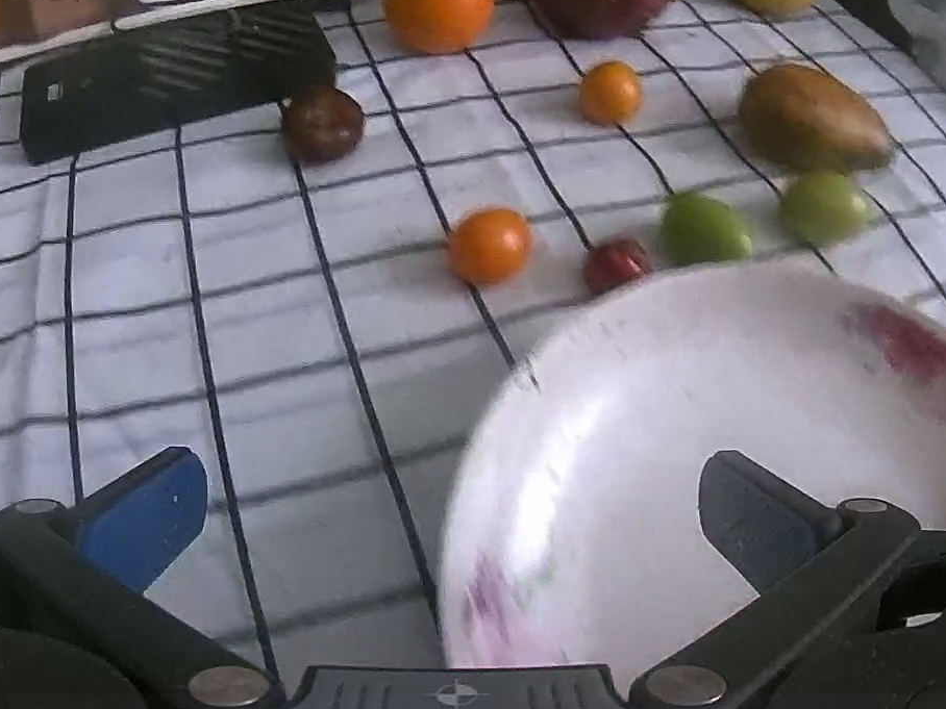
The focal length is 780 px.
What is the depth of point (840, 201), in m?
0.276
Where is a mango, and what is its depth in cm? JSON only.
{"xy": [813, 118], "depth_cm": 29.7}
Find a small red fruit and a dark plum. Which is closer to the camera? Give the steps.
Small red fruit: at (618, 263), depth ≈ 25.7 cm
Dark plum: at (323, 123), depth ≈ 29.2 cm
Compare the depths: 25.7 < 29.2
Answer: small red fruit
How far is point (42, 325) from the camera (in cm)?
24.4
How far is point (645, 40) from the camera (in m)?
0.378
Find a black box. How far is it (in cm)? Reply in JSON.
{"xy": [175, 86], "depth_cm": 31.9}
